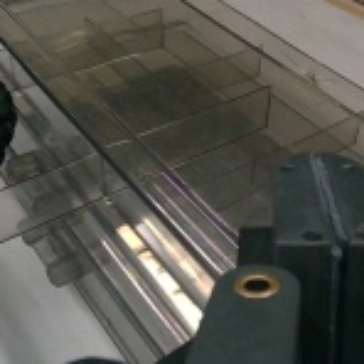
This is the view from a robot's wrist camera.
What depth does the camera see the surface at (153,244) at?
~5 in
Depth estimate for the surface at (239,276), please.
~3 in
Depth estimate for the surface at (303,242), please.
~3 in
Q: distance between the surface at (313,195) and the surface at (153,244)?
~2 in
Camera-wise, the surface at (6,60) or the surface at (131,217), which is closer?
the surface at (131,217)
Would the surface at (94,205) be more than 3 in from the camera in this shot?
yes
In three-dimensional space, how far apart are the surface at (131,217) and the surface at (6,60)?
~3 in
